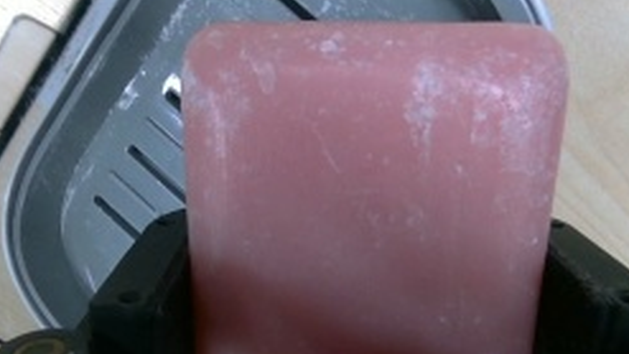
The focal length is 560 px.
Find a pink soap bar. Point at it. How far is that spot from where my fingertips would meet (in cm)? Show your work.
Where the fingertips would meet: pixel (351, 245), depth ≈ 11.2 cm
Pink soap bar: pixel (373, 131), depth ≈ 6.9 cm
Ahead = object depth - fingertip depth = 6.9 - 11.2 = -4.3 cm
Right of the fingertips ≈ -0.1 cm
Down from the fingertips ≈ -1.7 cm
Total distance = sqrt(ahead^2 + right^2 + down^2) = sqrt((-4.3)^2 + (-0.1)^2 + (-1.7)^2) = 4.6 cm
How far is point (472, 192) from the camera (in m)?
0.071
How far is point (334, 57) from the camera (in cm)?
6.8
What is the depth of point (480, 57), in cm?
6.8
